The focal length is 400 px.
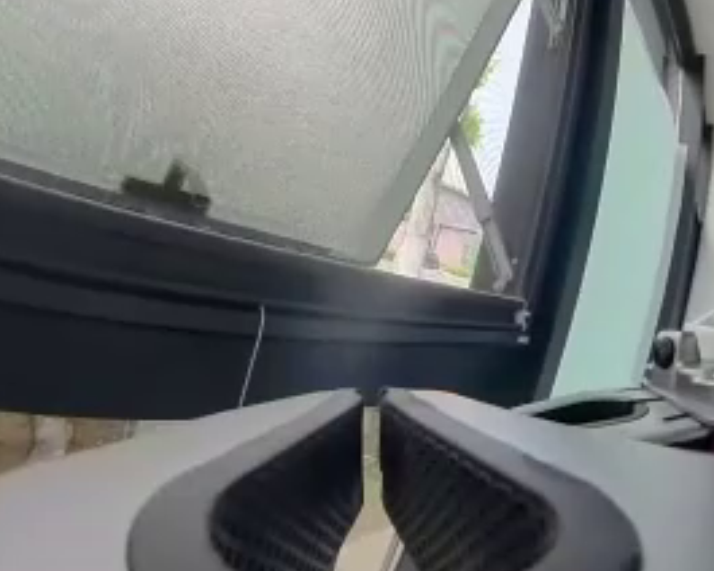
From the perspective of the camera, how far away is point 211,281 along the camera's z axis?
243 millimetres

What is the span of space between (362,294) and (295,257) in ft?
0.25

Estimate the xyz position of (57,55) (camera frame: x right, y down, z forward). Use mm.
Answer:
(-344, -243, 349)

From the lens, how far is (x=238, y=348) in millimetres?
269

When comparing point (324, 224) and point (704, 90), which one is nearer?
point (324, 224)

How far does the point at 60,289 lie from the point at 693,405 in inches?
12.24

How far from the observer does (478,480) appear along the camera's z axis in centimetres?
7.4

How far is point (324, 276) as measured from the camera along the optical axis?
30.1cm

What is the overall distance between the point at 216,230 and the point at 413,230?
1.138 ft

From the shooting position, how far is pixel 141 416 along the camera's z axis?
0.24 meters

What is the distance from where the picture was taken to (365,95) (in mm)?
588

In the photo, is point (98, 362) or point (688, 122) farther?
point (688, 122)

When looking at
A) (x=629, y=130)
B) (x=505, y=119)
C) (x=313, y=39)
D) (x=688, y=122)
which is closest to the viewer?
(x=313, y=39)

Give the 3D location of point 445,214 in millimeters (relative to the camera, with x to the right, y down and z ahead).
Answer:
(155, -121, 684)

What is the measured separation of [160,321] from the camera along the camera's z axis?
0.22 meters

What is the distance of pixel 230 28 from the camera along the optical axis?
42.9cm

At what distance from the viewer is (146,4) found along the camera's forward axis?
14.32 inches

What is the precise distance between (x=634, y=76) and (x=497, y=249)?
2.904 ft

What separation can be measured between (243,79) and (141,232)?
1.193 feet

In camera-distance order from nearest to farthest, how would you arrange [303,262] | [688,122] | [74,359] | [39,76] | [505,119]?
[74,359]
[303,262]
[39,76]
[505,119]
[688,122]

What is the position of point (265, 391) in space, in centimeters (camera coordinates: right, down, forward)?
(-6.6, 7.9, 29.7)

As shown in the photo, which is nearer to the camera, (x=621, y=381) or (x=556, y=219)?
(x=556, y=219)
